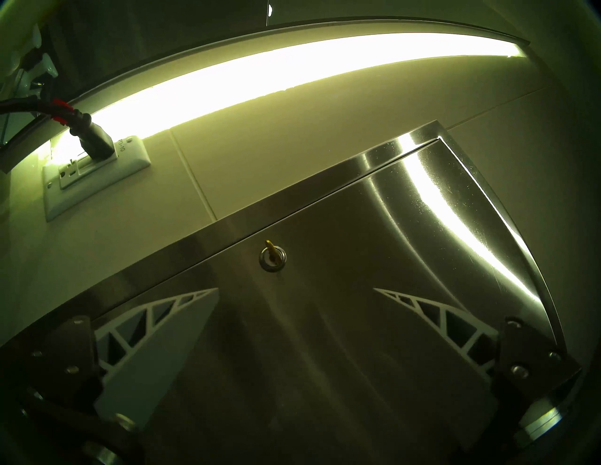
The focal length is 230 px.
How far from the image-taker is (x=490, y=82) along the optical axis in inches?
14.34

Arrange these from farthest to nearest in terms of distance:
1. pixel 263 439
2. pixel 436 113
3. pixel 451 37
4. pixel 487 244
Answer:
pixel 451 37
pixel 436 113
pixel 487 244
pixel 263 439

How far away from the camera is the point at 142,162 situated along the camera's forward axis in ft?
0.66

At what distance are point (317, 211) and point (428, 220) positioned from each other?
11.7 cm

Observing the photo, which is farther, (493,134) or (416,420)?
(493,134)

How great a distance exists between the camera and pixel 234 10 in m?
0.18

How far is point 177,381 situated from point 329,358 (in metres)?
0.11

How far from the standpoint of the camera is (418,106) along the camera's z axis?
11.36 inches

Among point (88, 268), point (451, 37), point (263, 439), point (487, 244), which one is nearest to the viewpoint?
point (263, 439)

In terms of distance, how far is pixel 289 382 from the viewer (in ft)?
0.53

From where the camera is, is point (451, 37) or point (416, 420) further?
point (451, 37)

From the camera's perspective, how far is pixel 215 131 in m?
0.23

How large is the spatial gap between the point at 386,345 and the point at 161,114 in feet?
1.04

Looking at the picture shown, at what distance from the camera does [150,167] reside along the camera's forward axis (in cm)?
20.6

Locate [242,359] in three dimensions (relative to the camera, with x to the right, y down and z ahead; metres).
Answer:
(-0.040, 0.095, 0.161)

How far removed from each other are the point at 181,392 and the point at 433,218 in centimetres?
27.3

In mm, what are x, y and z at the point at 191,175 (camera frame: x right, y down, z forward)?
(-99, -52, 209)

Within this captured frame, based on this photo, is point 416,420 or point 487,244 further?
point 487,244

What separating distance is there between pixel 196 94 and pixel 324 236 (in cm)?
21.6

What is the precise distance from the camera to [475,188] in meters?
0.25

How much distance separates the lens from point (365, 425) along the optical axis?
155 millimetres

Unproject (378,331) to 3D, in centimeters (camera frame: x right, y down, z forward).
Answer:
(6.7, 8.4, 18.1)

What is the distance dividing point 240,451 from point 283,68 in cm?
39.3
